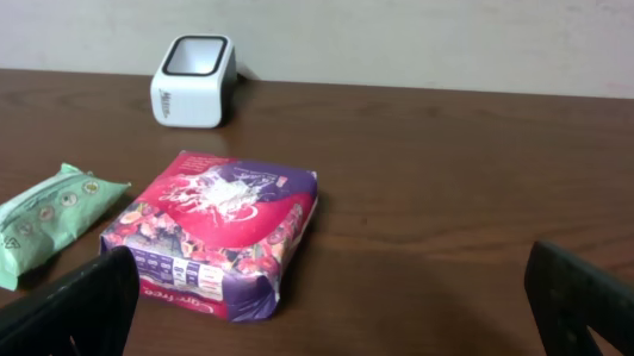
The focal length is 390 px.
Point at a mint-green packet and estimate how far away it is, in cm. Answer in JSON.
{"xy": [44, 218], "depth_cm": 30.7}
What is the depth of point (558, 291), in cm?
8.2
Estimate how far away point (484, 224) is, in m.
0.34
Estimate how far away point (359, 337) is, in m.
0.25
